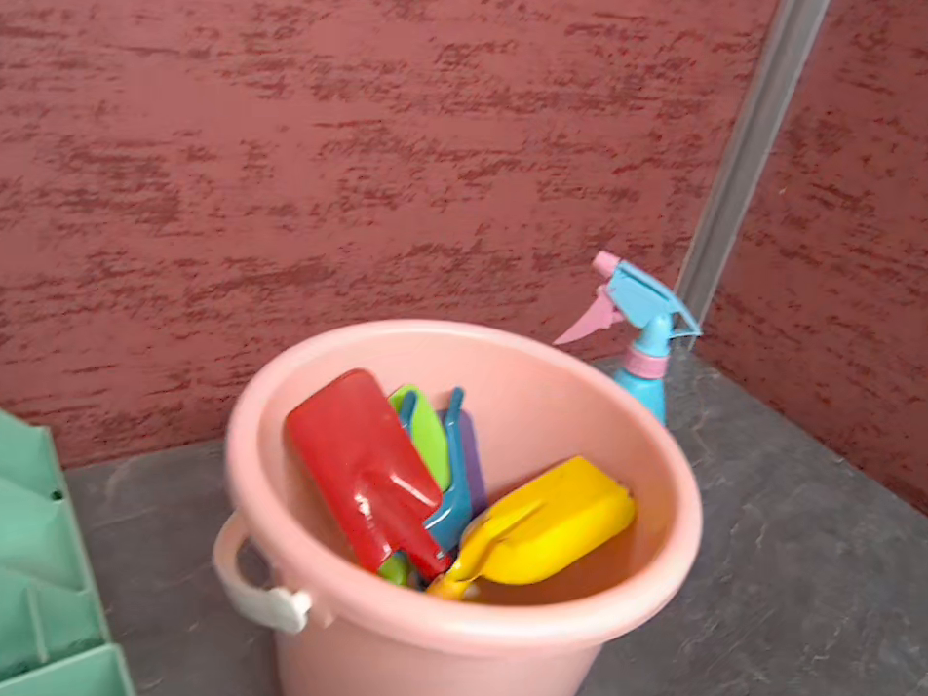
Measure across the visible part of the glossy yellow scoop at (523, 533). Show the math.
Actual size ≈ 5.1 cm
Endpoints: (502, 497), (548, 576)
Apparent size = √((548 - 502)² + (576 - 497)²) = 91 px
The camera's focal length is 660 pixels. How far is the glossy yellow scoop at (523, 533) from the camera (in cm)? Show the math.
Distance from the camera = focal length × actual size / apparent size = 660 × 5.1 / 91 = 37.0 cm
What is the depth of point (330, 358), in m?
0.358
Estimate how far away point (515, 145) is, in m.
0.596
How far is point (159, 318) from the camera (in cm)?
51.2
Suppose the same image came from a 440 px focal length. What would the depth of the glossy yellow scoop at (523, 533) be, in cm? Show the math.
Distance from the camera = focal length × actual size / apparent size = 440 × 5.1 / 91 = 24.7 cm
